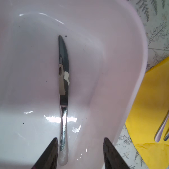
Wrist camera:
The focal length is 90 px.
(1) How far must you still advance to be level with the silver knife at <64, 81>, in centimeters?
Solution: About 6.7 centimeters, forward only.
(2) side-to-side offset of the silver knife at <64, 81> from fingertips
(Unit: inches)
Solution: 0.9 inches left, more or less.
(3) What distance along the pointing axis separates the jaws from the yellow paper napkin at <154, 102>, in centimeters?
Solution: Looks like 9.6 centimeters.
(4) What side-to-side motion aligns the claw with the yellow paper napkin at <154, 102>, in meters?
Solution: For the yellow paper napkin at <154, 102>: 0.152 meters right.
